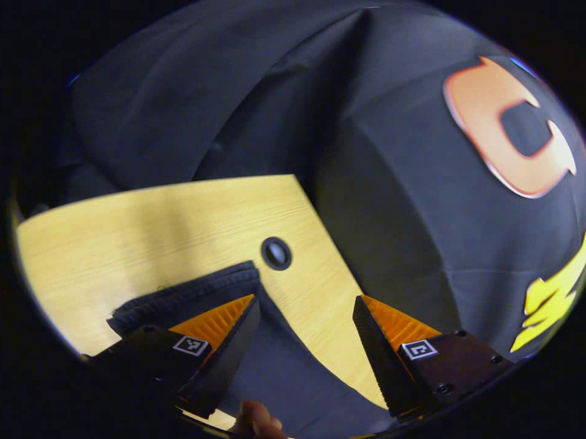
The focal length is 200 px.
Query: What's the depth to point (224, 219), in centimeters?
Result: 30.3 cm
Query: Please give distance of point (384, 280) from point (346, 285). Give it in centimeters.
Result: 9.0 cm
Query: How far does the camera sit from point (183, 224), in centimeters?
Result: 25.6 cm
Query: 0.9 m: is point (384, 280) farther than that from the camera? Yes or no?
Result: no
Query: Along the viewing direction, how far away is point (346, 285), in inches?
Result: 15.6 in
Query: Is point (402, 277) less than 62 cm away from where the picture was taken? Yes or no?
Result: yes
